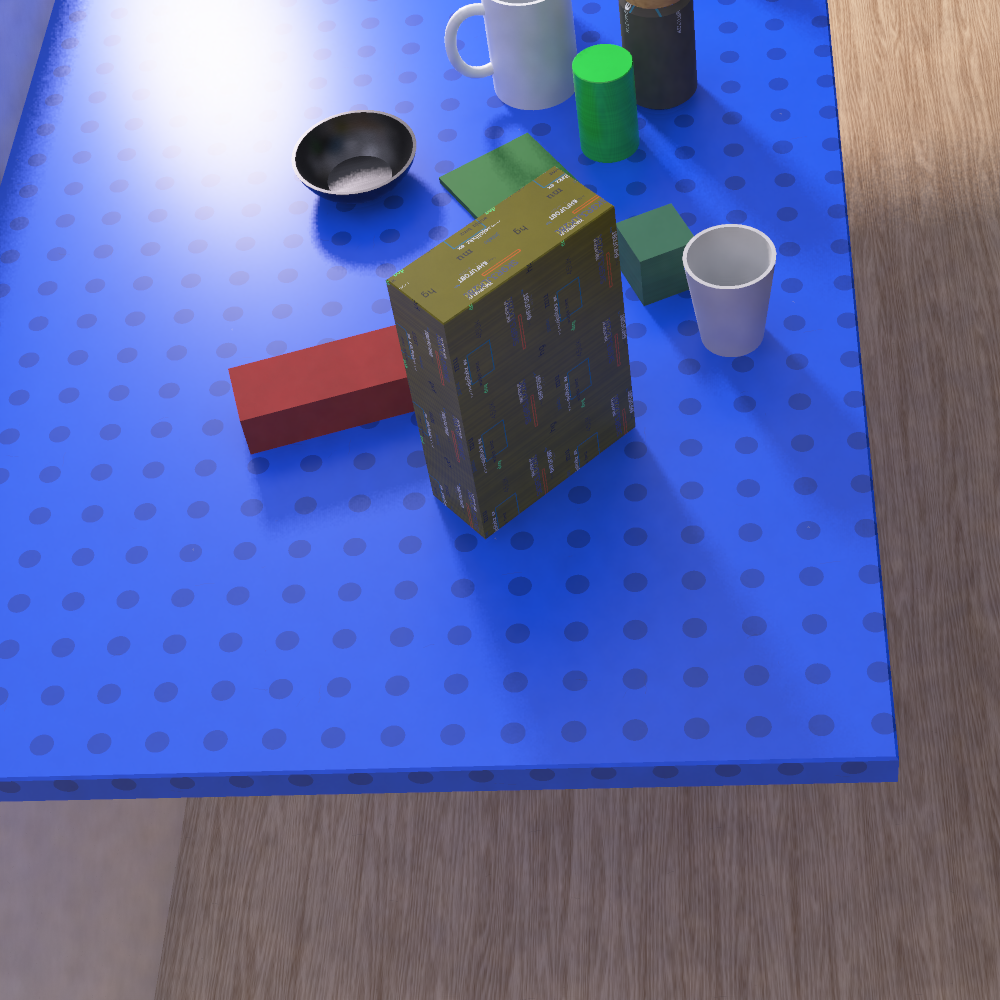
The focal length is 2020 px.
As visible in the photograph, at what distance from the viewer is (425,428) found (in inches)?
55.16

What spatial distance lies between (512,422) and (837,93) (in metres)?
1.657

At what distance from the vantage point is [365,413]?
151.2cm

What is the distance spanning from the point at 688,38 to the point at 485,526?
1.606 ft

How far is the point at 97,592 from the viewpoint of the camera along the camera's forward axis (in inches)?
57.00

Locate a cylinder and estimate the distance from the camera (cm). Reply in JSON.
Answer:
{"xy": [606, 103], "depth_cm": 162.6}

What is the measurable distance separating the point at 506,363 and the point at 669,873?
941mm

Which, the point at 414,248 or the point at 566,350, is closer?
the point at 566,350

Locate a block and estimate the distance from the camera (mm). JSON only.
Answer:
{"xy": [321, 389], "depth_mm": 1497}

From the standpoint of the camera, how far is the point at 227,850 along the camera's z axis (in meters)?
2.204

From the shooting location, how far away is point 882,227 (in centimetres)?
269.6

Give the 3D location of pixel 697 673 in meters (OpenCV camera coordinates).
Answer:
(0.131, 0.115, 1.345)

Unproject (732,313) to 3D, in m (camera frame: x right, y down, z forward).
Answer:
(0.170, -0.136, 1.476)

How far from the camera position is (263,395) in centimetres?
150.0

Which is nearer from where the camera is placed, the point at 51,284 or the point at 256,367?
the point at 256,367

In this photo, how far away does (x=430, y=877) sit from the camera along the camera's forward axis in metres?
2.154

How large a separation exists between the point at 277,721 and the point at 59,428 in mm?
340

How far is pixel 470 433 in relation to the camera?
1353 mm

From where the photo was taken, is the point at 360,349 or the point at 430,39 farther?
the point at 430,39
